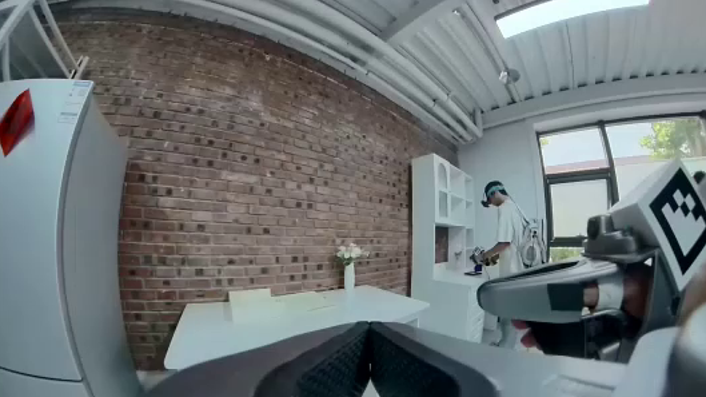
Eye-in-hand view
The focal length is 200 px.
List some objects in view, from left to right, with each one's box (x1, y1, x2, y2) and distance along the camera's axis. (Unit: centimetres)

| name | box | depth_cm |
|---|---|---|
| white shelf cabinet | [412, 154, 483, 342] | 192.1 |
| ceiling light | [499, 68, 520, 86] | 139.7 |

